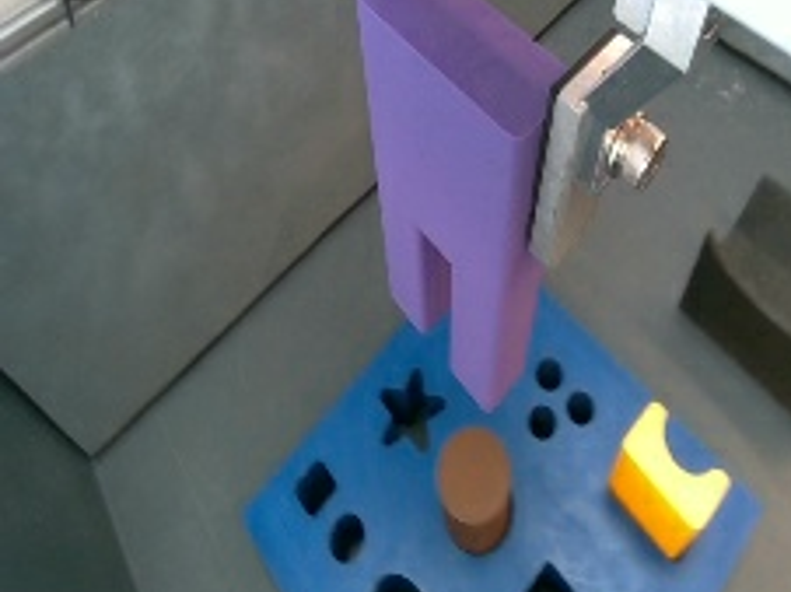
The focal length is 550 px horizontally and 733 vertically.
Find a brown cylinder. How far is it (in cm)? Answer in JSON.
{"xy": [474, 464], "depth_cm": 30.0}
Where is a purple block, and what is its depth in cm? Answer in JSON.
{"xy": [460, 96], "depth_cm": 12.0}
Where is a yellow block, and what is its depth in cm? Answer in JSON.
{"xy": [673, 506], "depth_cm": 28.3}
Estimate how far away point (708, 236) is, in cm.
38.1
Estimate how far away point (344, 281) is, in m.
0.481
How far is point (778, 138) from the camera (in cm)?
50.5
